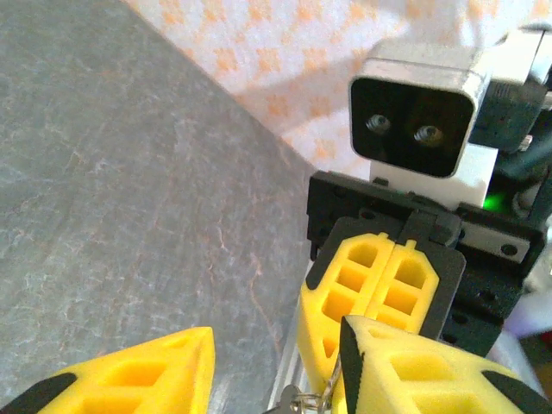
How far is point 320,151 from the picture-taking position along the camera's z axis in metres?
0.765

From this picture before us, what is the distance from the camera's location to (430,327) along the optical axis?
0.114 m

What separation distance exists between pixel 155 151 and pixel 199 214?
0.116 meters

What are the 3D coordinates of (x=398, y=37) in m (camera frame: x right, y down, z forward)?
(0.224, -0.300, 0.594)

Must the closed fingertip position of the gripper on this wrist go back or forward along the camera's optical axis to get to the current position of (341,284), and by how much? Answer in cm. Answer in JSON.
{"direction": "forward", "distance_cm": 4.0}

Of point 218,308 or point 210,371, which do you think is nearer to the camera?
point 210,371

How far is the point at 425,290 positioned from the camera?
4.77 inches

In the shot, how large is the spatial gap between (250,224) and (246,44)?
385mm

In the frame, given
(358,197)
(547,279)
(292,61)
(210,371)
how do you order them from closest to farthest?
(210,371) → (358,197) → (292,61) → (547,279)

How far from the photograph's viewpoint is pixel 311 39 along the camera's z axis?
2.097ft

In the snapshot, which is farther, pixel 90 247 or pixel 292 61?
pixel 292 61

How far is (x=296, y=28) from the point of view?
0.635 meters

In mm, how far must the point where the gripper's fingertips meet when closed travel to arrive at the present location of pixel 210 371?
20

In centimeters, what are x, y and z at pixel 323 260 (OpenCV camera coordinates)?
(2.0, 2.1, 13.5)

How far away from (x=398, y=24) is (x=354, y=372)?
2.127 ft

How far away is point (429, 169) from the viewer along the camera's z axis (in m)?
0.131

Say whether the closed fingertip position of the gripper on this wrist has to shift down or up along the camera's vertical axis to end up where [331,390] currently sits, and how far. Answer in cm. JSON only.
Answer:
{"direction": "down", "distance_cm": 2.3}

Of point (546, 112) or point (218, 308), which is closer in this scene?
point (546, 112)

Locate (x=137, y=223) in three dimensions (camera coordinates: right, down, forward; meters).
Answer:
(-0.165, 0.020, 0.416)

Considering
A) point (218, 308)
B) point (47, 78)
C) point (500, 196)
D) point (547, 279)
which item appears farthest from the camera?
point (547, 279)

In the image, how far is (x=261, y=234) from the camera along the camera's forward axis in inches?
21.25

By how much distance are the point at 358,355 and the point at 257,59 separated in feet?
2.310

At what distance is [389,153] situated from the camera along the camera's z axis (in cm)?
13.6

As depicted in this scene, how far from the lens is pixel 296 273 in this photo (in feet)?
1.767

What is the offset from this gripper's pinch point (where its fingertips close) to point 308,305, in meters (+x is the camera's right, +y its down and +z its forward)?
(0.012, 0.001, 0.032)

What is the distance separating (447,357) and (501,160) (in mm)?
161

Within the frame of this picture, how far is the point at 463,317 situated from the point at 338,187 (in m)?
0.085
